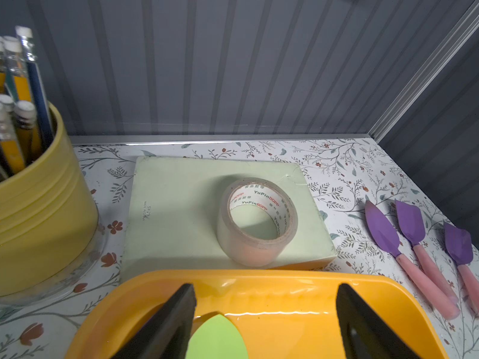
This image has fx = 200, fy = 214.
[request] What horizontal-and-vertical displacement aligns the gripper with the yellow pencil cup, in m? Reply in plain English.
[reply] Move 0.150 metres left and 0.010 metres up to align with the yellow pencil cup.
